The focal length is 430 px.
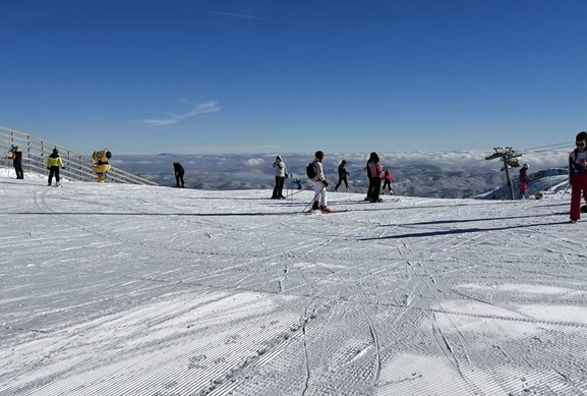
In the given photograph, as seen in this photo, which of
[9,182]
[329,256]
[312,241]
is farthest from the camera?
[9,182]

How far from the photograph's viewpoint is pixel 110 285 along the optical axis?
15.1ft

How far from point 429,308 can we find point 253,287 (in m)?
1.74

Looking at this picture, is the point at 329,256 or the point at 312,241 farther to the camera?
the point at 312,241

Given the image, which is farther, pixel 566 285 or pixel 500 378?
pixel 566 285

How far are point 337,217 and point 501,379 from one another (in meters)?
8.47

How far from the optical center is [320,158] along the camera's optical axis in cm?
1155

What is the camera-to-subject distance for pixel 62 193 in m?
16.3

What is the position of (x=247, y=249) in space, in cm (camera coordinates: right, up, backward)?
(-70, -79, -665)

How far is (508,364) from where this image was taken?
8.85 ft

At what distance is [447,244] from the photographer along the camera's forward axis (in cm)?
685

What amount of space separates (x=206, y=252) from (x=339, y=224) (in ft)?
12.9

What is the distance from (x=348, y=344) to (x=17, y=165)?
23564 mm

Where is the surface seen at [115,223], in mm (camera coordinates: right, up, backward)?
(-3918, -554, -9532)

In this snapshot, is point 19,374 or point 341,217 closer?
point 19,374

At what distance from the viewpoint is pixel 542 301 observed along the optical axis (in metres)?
3.89

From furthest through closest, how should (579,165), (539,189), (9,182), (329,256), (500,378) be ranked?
1. (539,189)
2. (9,182)
3. (579,165)
4. (329,256)
5. (500,378)

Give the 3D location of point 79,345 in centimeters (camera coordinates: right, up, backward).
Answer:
(-150, -103, -308)

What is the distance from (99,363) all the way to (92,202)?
491 inches

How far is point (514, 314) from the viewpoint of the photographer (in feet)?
11.8

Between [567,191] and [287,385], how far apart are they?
19.0 m

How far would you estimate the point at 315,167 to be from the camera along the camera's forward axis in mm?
11779

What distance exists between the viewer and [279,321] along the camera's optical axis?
3.52 meters
